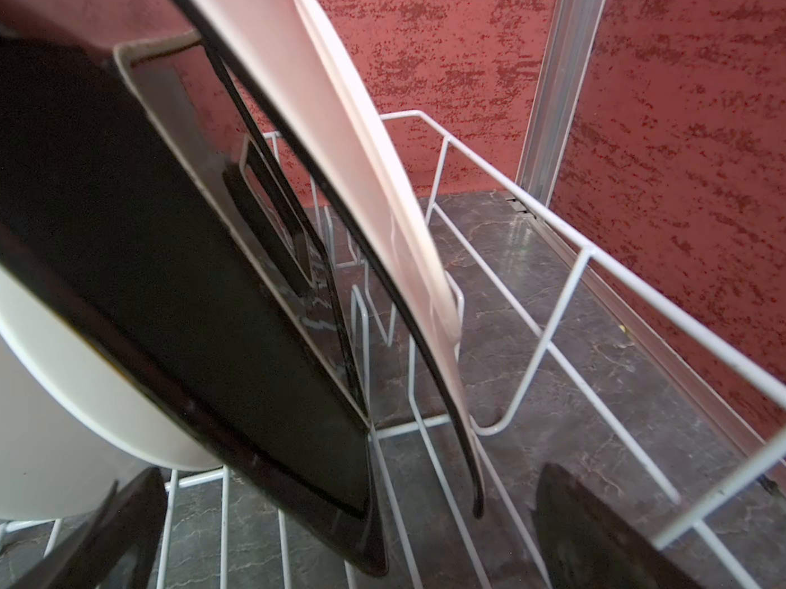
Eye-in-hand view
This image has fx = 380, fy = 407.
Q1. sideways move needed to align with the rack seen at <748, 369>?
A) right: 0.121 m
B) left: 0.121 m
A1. A

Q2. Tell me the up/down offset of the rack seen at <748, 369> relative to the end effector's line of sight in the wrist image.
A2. up: 0.014 m

